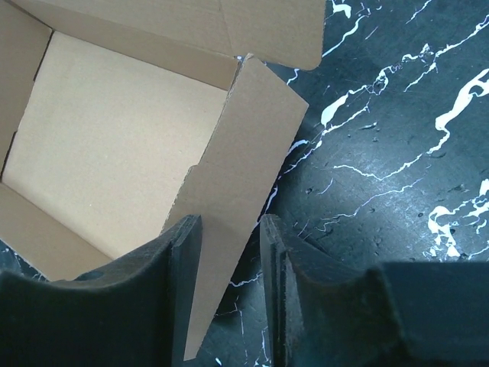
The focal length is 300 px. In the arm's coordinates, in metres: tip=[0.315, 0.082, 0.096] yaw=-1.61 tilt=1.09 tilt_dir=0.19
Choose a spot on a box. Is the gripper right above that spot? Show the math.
Box: pixel (141, 129)
Spot straight below the gripper: (242, 221)
Offset right in the picture ≈ -0.123 m
Offset up in the picture ≈ 0.089 m
Picture right, in the arm's axes = (cos(yaw), sin(yaw)) = (cos(-1.61), sin(-1.61)) = (-0.039, -0.999)
Picture up, in the arm's axes = (-sin(yaw), cos(yaw)) = (0.999, -0.039)
Move = offset right * picture right + offset up * picture up = -0.123 * (-0.039, -0.999) + 0.089 * (0.999, -0.039) = (0.094, 0.119) m
Goal = tip + move = (0.315, 0.082) + (0.094, 0.119) = (0.409, 0.201) m
Distance to move = sqrt(0.094^2 + 0.119^2) = 0.152 m
Lined up (within 0.02 m)? 0.152 >= 0.02, so no
